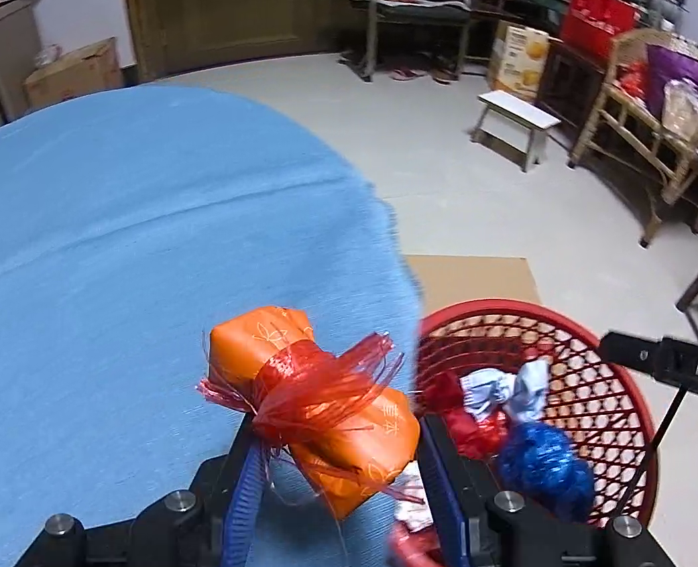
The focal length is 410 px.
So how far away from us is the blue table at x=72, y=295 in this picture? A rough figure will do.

Roughly 25 cm.

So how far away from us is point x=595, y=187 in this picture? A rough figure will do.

Roughly 152 cm.

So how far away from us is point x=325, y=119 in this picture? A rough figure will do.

Roughly 172 cm.

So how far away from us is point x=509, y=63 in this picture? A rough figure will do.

Roughly 193 cm.

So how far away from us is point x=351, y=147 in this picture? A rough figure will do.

Roughly 156 cm.

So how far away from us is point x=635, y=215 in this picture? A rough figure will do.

Roughly 142 cm.

